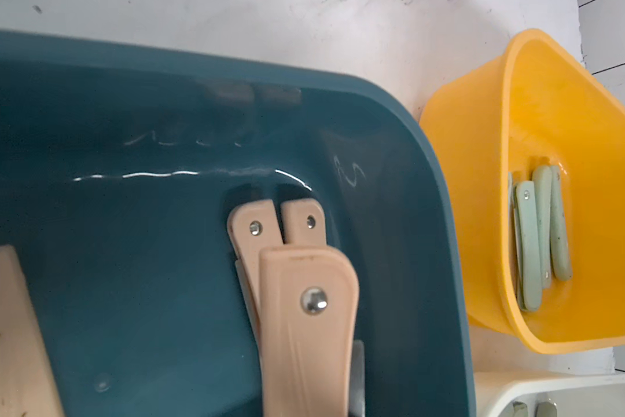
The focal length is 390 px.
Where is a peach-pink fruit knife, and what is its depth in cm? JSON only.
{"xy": [308, 358], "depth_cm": 8.3}
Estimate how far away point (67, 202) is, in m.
0.129
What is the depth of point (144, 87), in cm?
9.4
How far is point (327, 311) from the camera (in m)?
0.083
